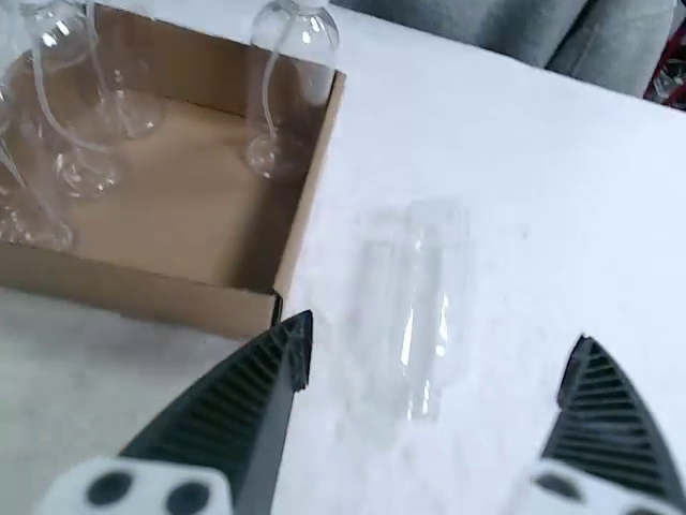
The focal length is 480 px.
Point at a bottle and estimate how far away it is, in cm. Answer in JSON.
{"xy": [294, 42], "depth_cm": 23.9}
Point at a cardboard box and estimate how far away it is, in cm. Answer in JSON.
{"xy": [194, 244], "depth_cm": 25.8}
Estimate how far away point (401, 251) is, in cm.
28.5
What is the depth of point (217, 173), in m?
0.29
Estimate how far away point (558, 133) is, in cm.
38.6
